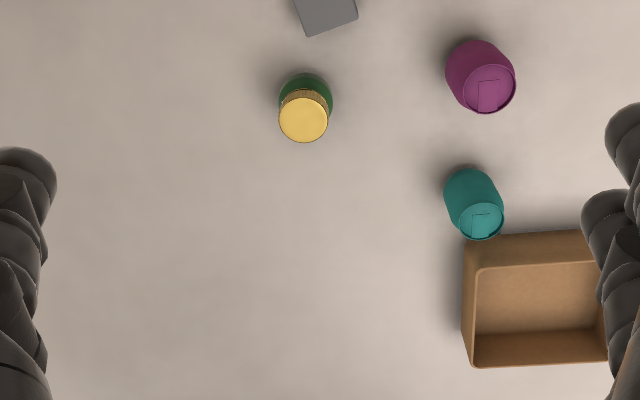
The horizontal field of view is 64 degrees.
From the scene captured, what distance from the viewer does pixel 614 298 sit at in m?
0.101

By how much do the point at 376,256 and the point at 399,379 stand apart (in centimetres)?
18.2

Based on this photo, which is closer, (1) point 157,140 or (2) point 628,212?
(2) point 628,212

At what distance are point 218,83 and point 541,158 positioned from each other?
0.927 feet

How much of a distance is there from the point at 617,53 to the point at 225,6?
304 millimetres

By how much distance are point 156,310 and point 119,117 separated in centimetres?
22.0

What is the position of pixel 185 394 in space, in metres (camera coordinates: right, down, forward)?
(-0.162, 0.235, 0.623)

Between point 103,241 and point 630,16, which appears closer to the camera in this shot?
point 630,16

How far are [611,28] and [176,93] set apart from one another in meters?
0.343

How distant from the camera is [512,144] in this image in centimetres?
44.3

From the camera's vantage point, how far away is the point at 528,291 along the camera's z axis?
0.523 m

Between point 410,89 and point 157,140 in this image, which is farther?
point 157,140

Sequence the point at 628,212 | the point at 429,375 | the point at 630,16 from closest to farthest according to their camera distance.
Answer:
the point at 628,212
the point at 630,16
the point at 429,375

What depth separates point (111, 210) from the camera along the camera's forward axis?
488 mm

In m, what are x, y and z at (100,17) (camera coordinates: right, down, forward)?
(-0.168, -0.140, 0.397)

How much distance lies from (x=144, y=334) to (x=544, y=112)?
1.519 ft

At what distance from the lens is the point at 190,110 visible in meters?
0.434

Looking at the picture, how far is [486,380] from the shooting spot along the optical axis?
597 mm

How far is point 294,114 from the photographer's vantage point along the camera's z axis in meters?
0.380

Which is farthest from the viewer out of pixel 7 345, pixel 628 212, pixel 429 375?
pixel 429 375

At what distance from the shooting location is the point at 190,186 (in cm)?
47.3

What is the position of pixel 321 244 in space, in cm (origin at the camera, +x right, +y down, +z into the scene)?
(0.1, 4.3, 50.3)

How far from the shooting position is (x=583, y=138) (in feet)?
1.437
